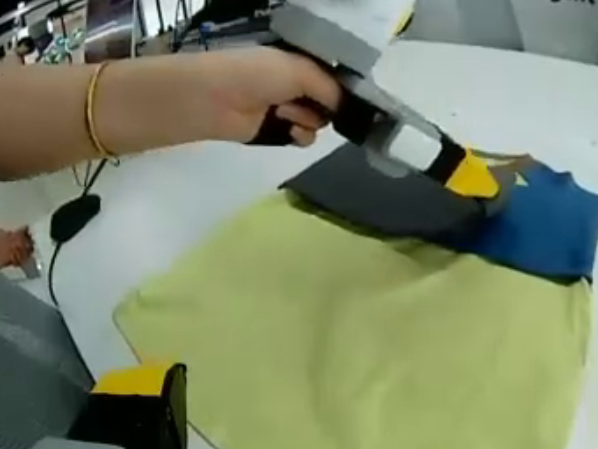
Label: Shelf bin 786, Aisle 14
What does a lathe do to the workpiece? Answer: Spins it against a cutting tool
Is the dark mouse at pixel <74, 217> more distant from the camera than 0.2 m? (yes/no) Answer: Yes
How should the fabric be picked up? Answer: Pinch it gently at an edge or corner and lift slowly so it doesn't bunch up.
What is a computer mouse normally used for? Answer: Moving a pointer on a screen
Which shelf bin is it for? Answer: It is for shelf bin 786.
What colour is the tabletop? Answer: White
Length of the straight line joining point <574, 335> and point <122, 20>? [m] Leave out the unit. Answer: 0.873
